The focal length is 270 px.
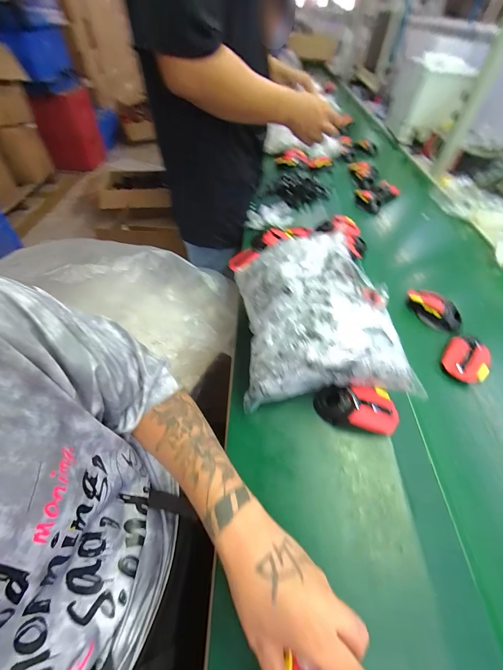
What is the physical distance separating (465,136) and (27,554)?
1368mm

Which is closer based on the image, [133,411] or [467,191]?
[133,411]

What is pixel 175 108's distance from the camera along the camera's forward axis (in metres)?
0.634

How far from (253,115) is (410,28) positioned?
4.435 feet

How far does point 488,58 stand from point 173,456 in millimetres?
1335

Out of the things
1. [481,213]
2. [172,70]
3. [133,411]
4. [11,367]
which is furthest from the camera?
[481,213]

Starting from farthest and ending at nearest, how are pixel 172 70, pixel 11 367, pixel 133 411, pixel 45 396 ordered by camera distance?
1. pixel 172 70
2. pixel 133 411
3. pixel 45 396
4. pixel 11 367

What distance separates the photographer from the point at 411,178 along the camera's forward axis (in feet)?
3.762

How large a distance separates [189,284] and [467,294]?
978 millimetres

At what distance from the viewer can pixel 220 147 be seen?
2.425ft

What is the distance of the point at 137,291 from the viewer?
2.428ft

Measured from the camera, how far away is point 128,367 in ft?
1.076

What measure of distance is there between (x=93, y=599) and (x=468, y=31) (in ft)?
6.257

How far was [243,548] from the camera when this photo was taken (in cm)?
25.9

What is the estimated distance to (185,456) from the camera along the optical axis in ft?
1.045

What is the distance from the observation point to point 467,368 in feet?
1.562

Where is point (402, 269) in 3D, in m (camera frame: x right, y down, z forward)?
(0.687, -0.299, 1.246)

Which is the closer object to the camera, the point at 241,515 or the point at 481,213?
the point at 241,515

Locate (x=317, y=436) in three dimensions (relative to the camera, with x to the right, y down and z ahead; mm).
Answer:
(101, 156, 421)

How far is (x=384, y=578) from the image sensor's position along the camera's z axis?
0.319 metres

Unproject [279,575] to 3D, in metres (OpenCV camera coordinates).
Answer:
(0.025, 0.215, 0.246)

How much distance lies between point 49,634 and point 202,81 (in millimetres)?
753

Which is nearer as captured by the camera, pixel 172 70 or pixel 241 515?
pixel 241 515
